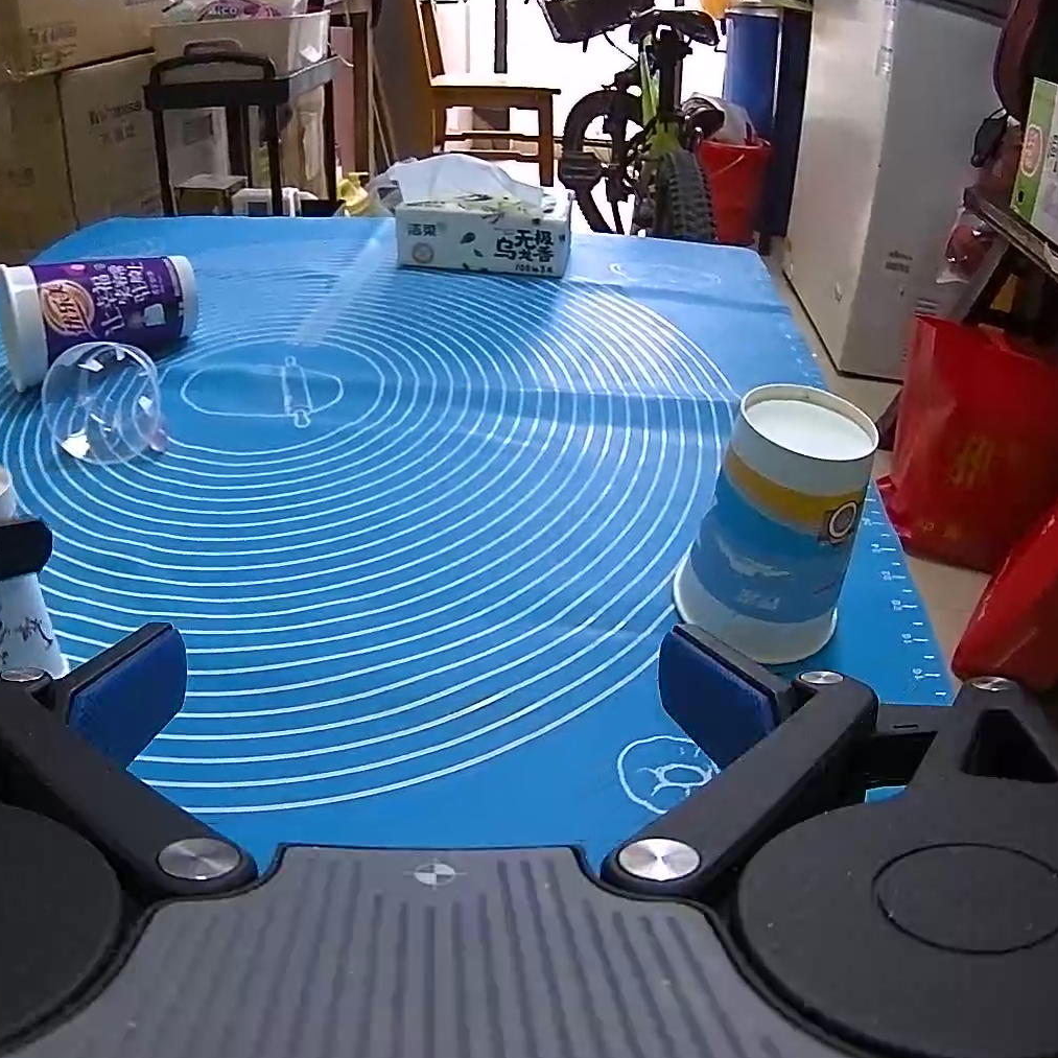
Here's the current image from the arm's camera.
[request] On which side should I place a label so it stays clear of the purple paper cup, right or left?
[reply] right
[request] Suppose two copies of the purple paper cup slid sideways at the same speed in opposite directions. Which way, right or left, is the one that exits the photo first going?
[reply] left
